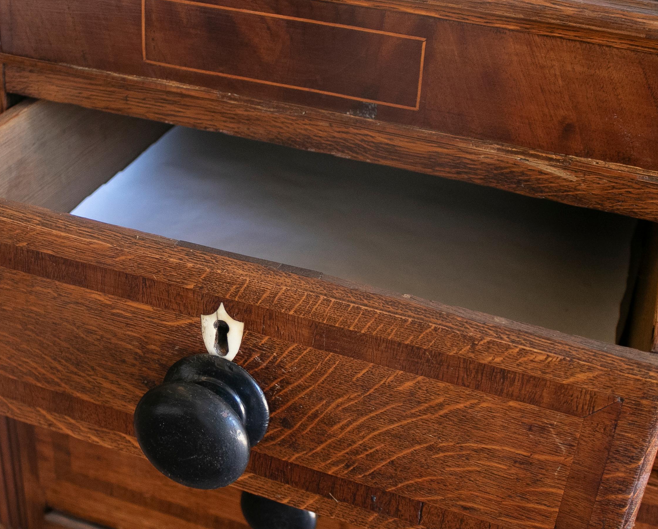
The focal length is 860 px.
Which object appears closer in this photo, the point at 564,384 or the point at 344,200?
the point at 564,384

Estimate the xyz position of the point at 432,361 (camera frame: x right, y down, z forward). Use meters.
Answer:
(0.04, 0.04, 0.33)

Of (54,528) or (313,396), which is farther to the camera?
(54,528)

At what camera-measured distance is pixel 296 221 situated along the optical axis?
542mm

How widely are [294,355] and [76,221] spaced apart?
108mm

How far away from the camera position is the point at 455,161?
404mm

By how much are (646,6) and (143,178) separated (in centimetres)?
34

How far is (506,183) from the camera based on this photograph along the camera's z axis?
40 cm

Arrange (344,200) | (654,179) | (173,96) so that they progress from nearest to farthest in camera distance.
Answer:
(654,179) → (173,96) → (344,200)

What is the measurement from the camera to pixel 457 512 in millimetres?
360

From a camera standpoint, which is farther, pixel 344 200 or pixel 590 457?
pixel 344 200

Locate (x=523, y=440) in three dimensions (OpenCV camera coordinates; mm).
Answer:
(77, 70, 335)

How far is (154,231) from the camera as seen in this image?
0.52m

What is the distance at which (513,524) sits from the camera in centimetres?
35

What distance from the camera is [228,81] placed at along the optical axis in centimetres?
43

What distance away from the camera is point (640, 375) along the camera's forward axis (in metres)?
0.31

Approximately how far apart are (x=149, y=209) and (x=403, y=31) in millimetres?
225

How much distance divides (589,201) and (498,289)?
0.11 meters

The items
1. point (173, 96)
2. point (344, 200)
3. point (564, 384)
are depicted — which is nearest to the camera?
point (564, 384)

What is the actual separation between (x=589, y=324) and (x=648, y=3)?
18 centimetres

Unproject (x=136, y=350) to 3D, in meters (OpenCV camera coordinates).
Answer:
(-0.08, 0.04, 0.38)

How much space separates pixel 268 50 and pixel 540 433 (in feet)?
0.72

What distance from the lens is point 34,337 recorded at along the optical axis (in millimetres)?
404
